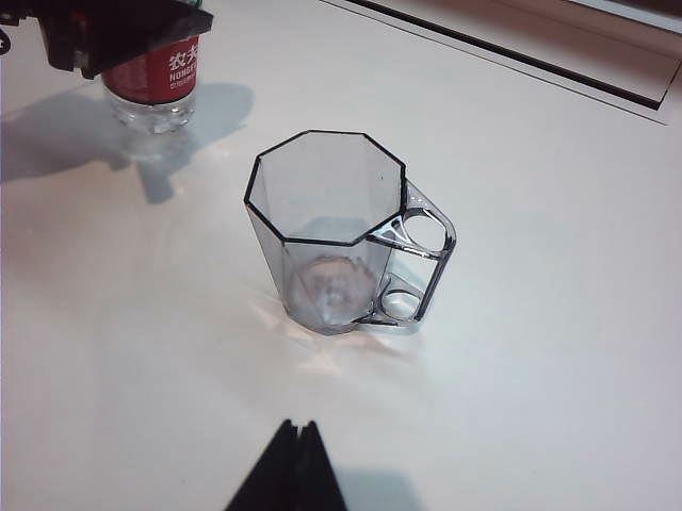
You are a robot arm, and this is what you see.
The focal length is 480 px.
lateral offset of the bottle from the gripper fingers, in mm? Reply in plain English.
Probably 128 mm left.
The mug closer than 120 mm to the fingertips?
No.
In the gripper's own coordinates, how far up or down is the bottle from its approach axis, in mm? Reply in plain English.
5 mm up relative to the gripper axis.
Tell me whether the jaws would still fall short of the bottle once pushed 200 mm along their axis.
Yes.
